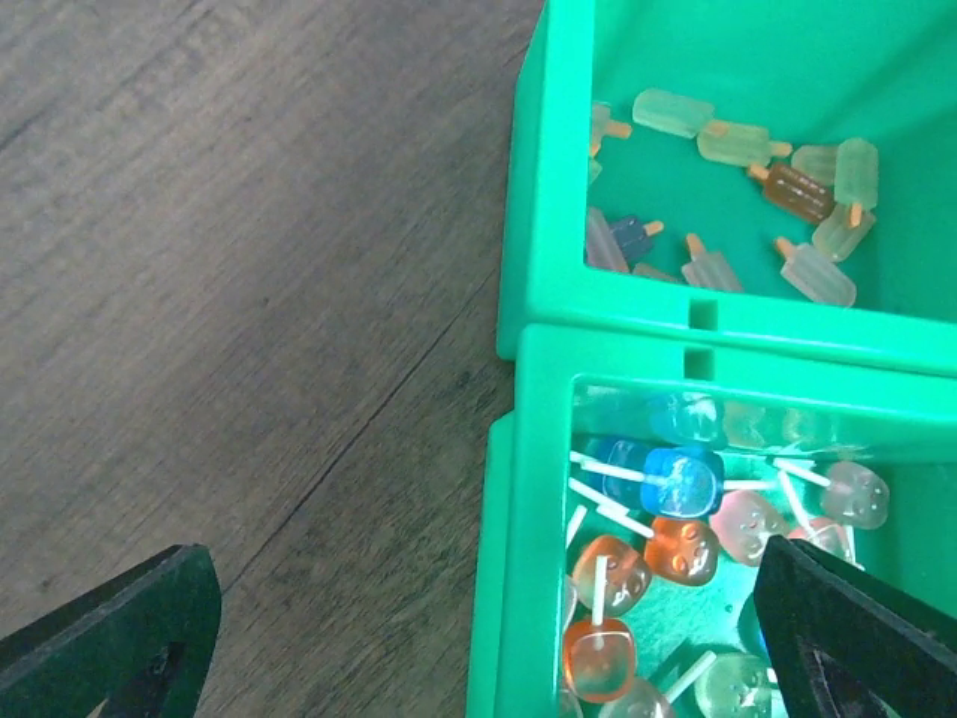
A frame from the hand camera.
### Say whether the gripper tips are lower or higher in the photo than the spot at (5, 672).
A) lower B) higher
B

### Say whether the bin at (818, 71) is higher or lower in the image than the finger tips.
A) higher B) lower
A

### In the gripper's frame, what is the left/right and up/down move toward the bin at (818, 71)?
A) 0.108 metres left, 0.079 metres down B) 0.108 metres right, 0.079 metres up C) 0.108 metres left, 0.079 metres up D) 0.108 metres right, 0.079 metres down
B

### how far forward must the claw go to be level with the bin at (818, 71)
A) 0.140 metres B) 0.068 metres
A

